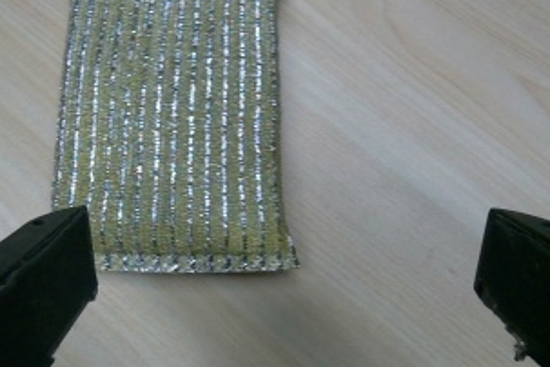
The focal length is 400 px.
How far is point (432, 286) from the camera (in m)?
0.149
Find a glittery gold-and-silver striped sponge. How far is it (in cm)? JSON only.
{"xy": [169, 153], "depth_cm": 15.2}
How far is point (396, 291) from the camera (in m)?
0.148
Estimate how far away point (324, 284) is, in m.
0.149
